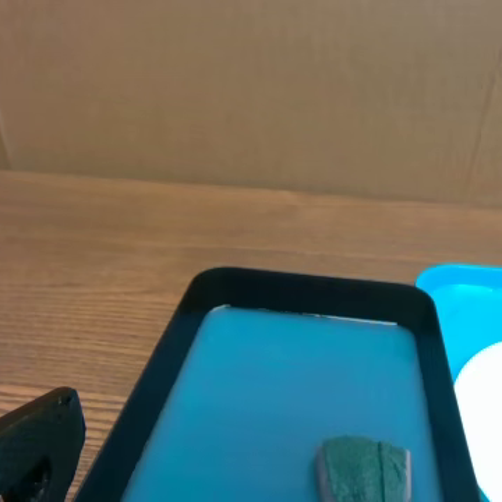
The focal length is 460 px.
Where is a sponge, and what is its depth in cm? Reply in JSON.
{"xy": [363, 466], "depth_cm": 23.3}
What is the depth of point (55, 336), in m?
0.349
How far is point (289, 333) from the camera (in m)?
0.355
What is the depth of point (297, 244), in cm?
49.1
